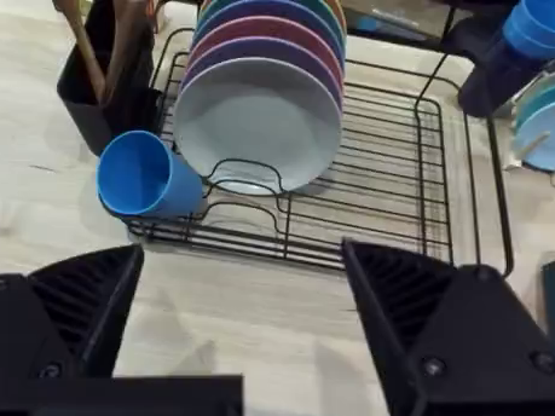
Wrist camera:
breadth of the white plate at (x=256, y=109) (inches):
7
